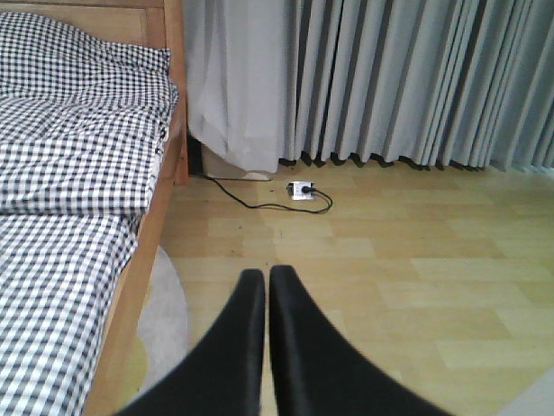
Q1. Which of the surface at (405, 237) and the surface at (47, 62) is at the front, depth-wise?
A1. From the camera's viewpoint, the closer of the surface at (405, 237) and the surface at (47, 62) is the surface at (47, 62).

Q2. Which of the surface at (379, 384) and the surface at (302, 19) is at the front, depth-wise?
A2. From the camera's viewpoint, the closer of the surface at (379, 384) and the surface at (302, 19) is the surface at (379, 384).

Q3. Which of the surface at (286, 94) and the surface at (135, 95) is at the front, depth-wise?
A3. From the camera's viewpoint, the closer of the surface at (286, 94) and the surface at (135, 95) is the surface at (135, 95).

Q4. What's the depth to the surface at (481, 224) in cm?
A4. The camera sees the surface at (481, 224) at a depth of 190 cm.

